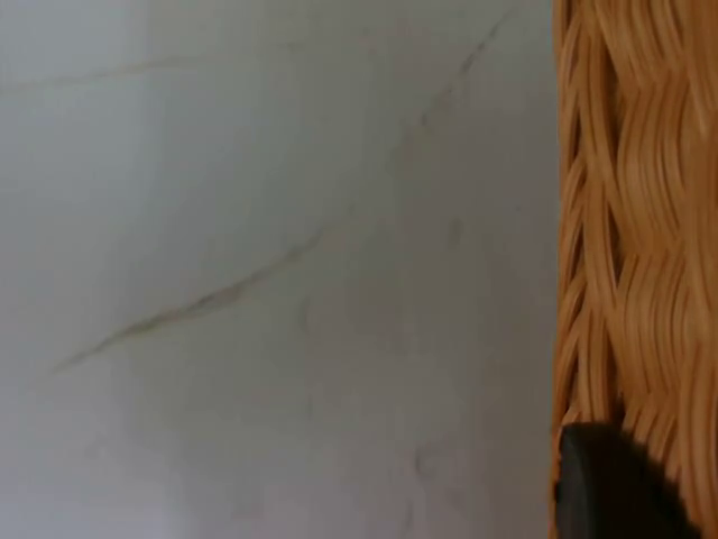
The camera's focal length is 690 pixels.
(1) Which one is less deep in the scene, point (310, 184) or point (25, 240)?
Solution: point (25, 240)
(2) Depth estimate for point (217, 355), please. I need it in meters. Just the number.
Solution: 0.163
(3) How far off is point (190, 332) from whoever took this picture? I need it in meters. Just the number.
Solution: 0.161
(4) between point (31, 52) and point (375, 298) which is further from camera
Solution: point (375, 298)
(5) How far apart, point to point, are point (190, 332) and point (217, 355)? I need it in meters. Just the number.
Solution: 0.008
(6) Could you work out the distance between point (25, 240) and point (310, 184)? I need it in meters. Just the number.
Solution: 0.067
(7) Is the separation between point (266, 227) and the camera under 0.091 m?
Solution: No.
